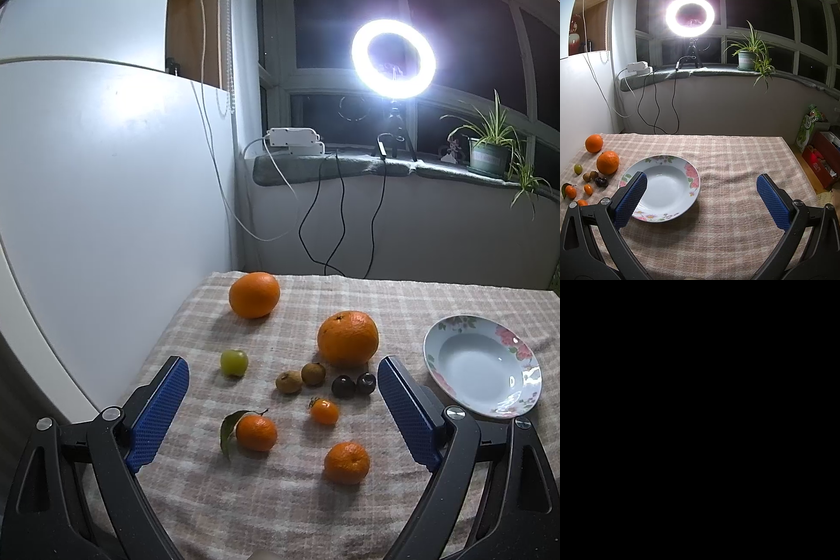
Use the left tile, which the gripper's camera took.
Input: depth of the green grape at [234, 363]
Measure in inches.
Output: Around 11.6 inches.
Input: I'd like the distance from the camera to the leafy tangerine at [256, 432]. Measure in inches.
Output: Around 8.1 inches.
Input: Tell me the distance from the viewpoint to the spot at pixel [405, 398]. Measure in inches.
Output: Around 3.1 inches.
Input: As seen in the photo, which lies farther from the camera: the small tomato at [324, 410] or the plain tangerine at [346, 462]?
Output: The small tomato.
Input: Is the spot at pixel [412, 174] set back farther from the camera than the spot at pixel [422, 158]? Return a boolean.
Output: False
